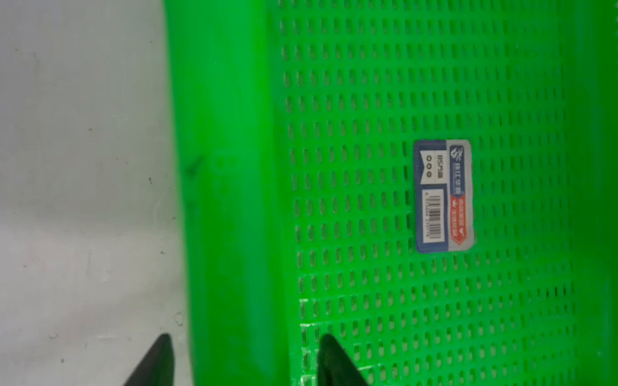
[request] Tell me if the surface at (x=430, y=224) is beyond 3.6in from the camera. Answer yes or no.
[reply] yes
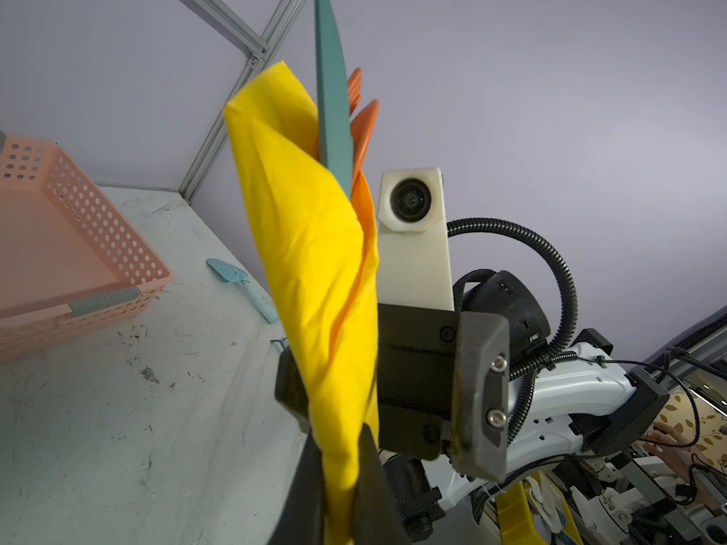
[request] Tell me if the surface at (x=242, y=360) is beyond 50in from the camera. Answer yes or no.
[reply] no
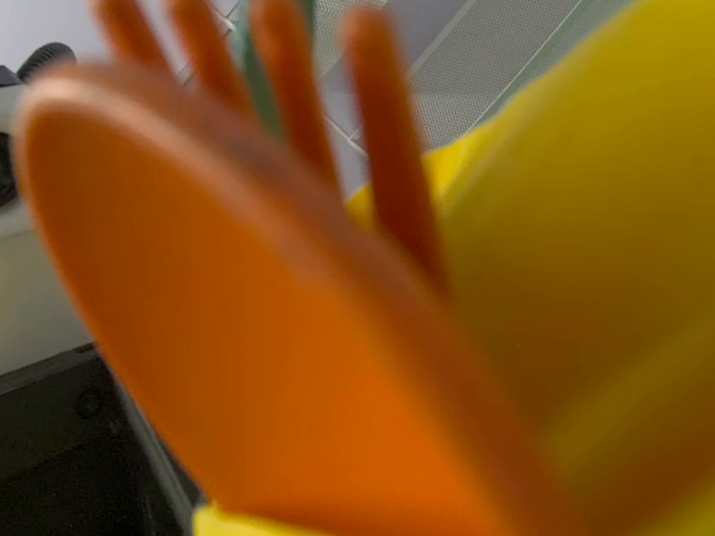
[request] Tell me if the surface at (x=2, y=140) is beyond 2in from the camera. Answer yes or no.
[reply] yes
